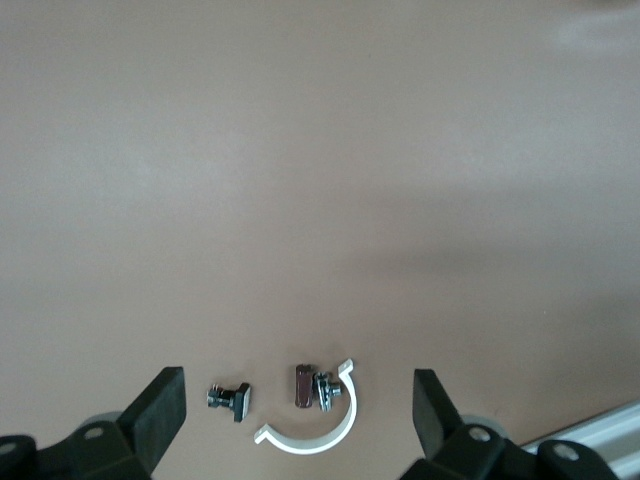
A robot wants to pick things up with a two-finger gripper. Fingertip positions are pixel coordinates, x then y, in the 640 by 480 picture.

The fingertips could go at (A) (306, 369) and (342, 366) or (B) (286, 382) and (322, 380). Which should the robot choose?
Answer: B

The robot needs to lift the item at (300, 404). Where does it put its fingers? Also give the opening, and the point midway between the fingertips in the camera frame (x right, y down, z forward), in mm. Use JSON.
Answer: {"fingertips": [[290, 383], [318, 383]], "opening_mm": 45, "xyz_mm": [-30, 222, 616]}

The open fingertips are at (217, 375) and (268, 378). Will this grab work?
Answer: No

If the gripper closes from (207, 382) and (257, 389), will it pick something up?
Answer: Yes

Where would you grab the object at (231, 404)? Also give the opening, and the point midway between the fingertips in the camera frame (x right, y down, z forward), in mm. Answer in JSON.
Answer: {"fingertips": [[203, 397], [254, 398]], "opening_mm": 80, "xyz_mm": [-149, 244, 612]}

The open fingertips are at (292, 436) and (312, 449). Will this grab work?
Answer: No

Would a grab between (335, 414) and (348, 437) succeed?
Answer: Yes

